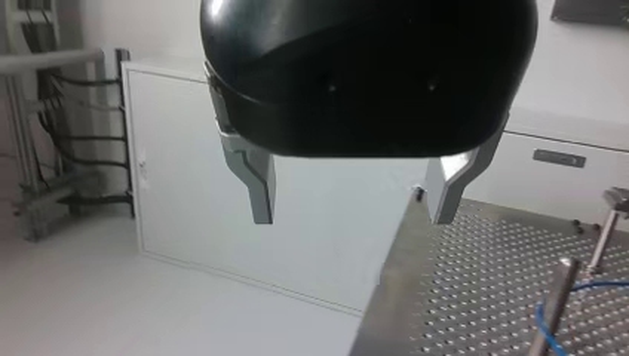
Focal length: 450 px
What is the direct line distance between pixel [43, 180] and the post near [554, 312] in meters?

About 1.9 meters apart.

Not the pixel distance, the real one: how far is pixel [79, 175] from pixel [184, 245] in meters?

Roughly 0.6 meters.

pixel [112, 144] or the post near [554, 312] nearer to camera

I'd say the post near [554, 312].

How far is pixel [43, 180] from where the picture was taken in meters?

Depth: 1.7 meters.

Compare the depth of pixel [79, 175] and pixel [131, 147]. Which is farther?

Pixel [79, 175] is deeper.

